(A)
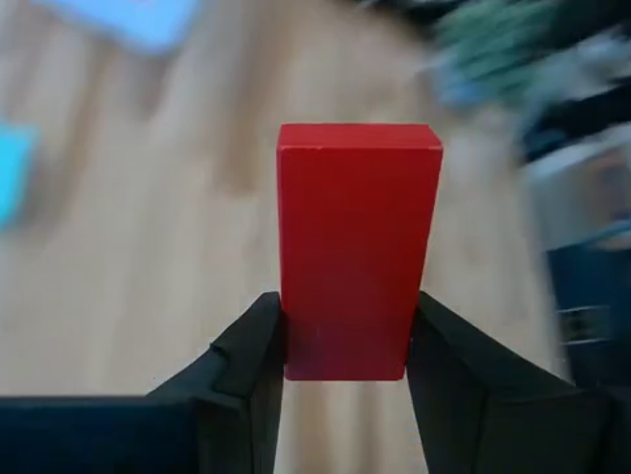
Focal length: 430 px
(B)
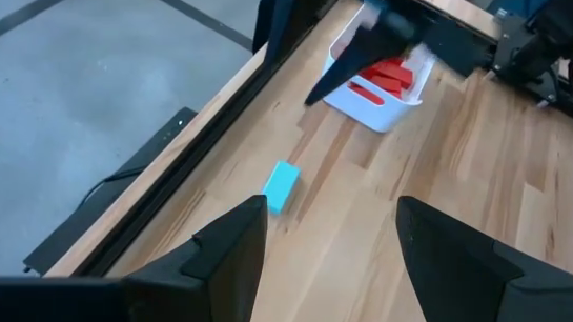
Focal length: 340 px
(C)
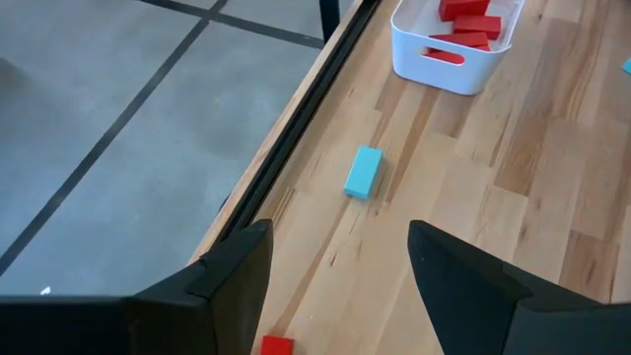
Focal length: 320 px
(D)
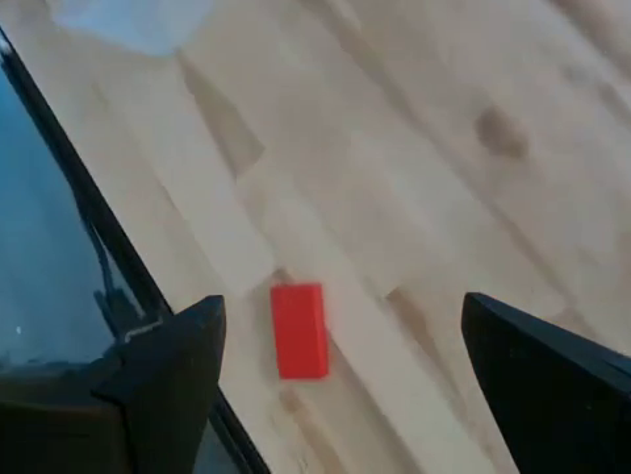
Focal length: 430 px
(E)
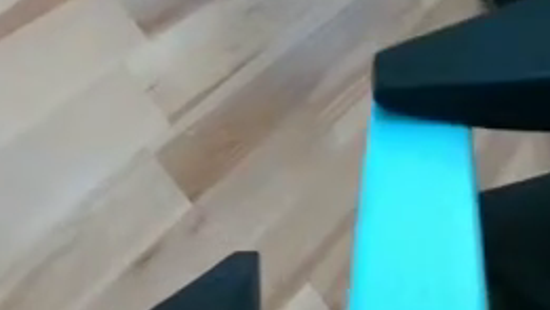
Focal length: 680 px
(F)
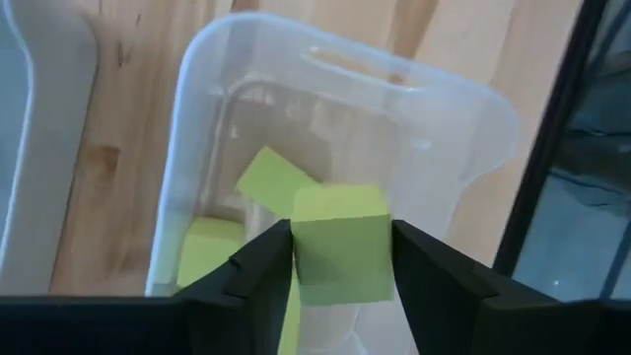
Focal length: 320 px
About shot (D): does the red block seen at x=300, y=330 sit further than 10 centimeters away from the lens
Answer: Yes
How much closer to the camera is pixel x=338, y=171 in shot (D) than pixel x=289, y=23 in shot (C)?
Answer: 153.3 centimeters
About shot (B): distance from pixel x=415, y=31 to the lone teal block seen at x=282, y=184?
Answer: 25.2 centimeters
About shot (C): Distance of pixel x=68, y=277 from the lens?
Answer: 132.9 centimeters
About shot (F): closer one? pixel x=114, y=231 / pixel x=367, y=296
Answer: Pixel x=367, y=296
